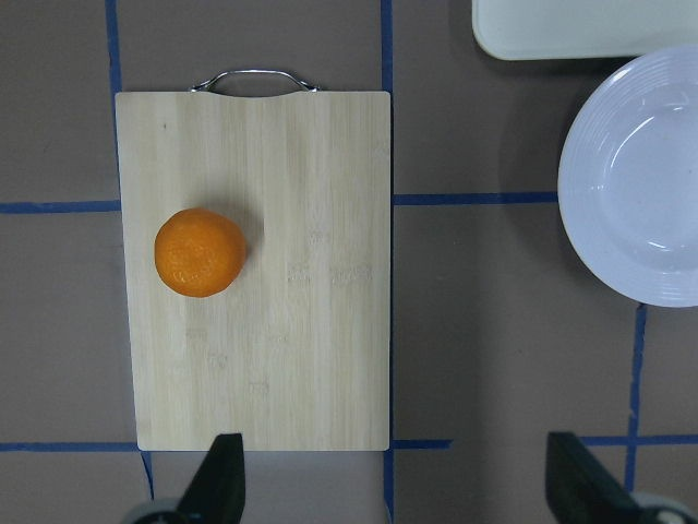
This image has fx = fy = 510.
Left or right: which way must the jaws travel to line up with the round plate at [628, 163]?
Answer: Right, as far as I can tell.
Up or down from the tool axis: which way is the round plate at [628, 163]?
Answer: You'd move up.
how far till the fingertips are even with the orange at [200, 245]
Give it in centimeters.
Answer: That'd be 23.9 cm.
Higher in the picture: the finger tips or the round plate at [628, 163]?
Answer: The round plate at [628, 163] is higher in the picture.
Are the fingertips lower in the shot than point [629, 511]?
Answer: No.
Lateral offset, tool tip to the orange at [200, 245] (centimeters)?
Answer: Close to 13.2 cm to the left.
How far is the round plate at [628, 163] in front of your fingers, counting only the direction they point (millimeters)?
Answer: That'd be 311 mm.
